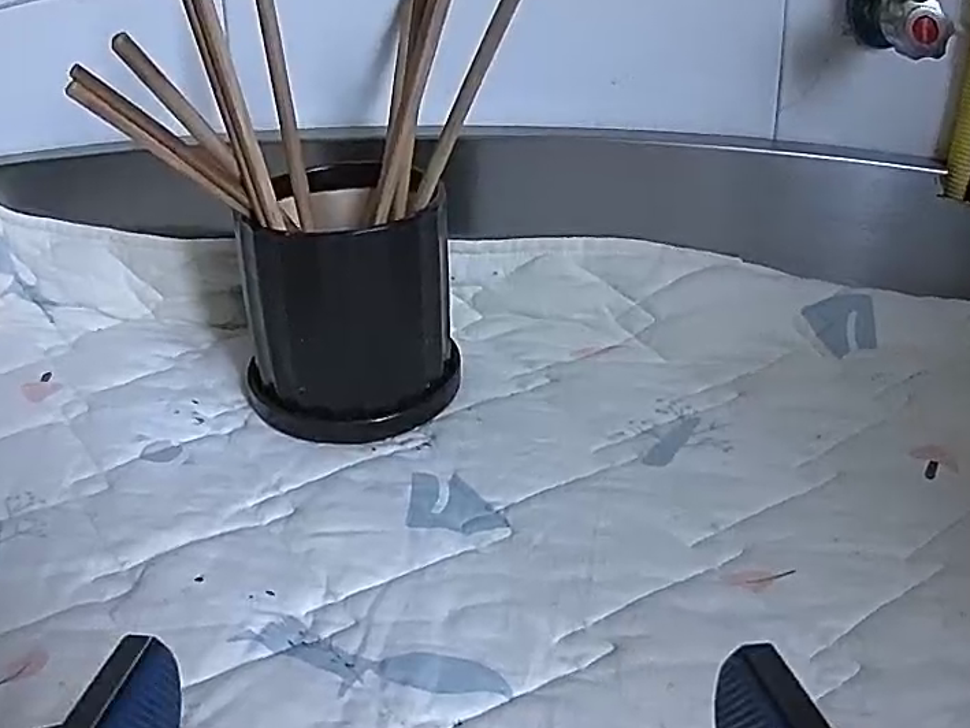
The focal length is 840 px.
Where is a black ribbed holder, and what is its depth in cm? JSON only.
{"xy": [350, 316], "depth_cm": 37.9}
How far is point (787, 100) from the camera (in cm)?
43.9
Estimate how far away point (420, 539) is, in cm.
35.1
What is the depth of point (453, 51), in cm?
45.2
